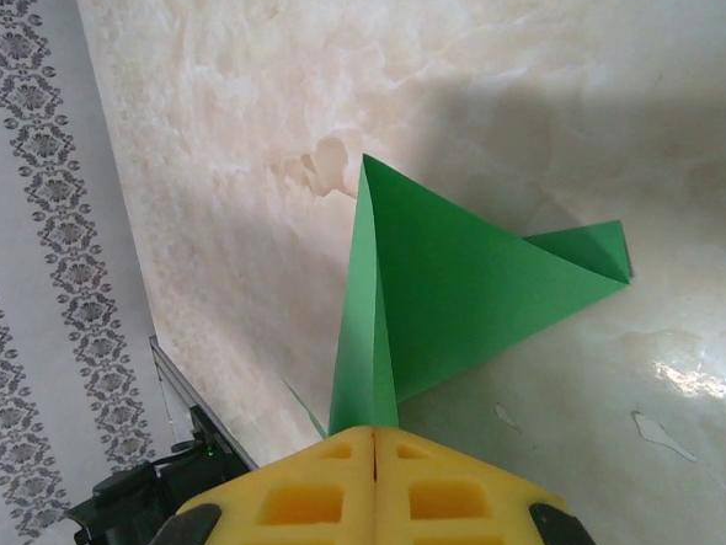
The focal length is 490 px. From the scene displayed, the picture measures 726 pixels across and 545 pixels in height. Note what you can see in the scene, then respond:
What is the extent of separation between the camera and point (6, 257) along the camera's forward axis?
2.071 ft

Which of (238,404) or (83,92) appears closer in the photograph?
(238,404)

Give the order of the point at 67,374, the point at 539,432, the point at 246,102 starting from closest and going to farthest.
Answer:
the point at 539,432
the point at 246,102
the point at 67,374

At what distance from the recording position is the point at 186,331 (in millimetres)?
543

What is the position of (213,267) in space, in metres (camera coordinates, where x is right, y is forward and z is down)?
(-0.122, 0.397, -0.004)

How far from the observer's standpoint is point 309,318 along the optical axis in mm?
276

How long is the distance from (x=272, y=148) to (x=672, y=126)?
0.647ft

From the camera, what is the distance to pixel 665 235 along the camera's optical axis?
0.111 meters

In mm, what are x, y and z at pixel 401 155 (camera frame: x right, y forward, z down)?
(14, 177, -43)

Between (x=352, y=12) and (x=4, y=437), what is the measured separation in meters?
0.769

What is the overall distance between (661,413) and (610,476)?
0.097ft

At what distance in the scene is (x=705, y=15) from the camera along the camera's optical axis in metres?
0.094

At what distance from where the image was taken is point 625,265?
0.392 feet

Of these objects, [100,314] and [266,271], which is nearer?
[266,271]

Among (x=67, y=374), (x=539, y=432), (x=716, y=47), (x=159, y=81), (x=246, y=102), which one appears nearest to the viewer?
(x=716, y=47)

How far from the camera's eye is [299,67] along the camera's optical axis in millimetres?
217

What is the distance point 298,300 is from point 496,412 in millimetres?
143

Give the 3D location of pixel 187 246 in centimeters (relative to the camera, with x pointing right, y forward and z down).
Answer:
(-16.1, 44.7, -2.4)

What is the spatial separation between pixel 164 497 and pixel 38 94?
51.9cm

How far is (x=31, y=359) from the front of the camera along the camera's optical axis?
67.2 cm

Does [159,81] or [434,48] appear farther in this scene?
[159,81]

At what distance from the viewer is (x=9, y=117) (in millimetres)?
603

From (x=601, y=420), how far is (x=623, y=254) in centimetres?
5.0
